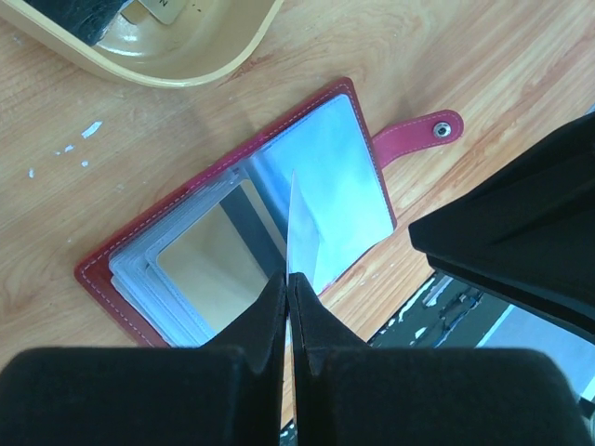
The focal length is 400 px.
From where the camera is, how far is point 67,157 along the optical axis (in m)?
0.149

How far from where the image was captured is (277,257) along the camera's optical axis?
0.194 metres

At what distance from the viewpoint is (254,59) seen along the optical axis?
0.181 metres

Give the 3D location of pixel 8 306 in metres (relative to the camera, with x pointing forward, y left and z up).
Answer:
(0.150, 0.110, -0.032)

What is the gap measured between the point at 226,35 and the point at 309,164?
0.244 ft

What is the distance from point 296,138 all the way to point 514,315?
13.52 inches

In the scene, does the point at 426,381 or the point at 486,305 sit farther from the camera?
the point at 486,305

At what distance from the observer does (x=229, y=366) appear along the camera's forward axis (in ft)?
0.113

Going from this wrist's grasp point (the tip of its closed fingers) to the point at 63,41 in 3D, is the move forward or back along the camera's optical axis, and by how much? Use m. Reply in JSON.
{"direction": "back", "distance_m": 0.045}

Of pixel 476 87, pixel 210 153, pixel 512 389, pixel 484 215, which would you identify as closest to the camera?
pixel 512 389

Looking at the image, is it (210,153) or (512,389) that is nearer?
(512,389)

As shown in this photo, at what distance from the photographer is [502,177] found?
14.9cm

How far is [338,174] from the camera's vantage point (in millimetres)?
214

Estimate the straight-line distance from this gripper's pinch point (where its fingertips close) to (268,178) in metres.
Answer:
0.060

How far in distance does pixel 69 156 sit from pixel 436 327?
0.298m

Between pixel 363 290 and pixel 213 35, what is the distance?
7.03 inches

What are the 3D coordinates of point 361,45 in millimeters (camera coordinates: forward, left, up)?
(213, -34, 94)

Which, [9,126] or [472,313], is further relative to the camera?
[472,313]

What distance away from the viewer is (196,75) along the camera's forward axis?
5.11 inches

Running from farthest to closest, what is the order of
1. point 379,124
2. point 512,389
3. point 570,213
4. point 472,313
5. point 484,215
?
point 472,313 > point 379,124 > point 484,215 > point 570,213 > point 512,389

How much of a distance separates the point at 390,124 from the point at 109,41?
157 millimetres

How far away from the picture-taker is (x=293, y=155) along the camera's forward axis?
196 millimetres

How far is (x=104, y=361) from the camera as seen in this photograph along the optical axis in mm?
33

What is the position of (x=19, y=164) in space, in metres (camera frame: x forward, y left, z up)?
(0.140, 0.099, 0.021)

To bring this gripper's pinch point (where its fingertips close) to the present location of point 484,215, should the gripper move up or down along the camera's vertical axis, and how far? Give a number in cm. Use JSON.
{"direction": "up", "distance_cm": 2.3}

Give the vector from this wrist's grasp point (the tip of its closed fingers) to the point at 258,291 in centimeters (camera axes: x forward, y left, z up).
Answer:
(4.2, 1.6, -1.2)

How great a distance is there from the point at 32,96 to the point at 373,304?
0.225 m
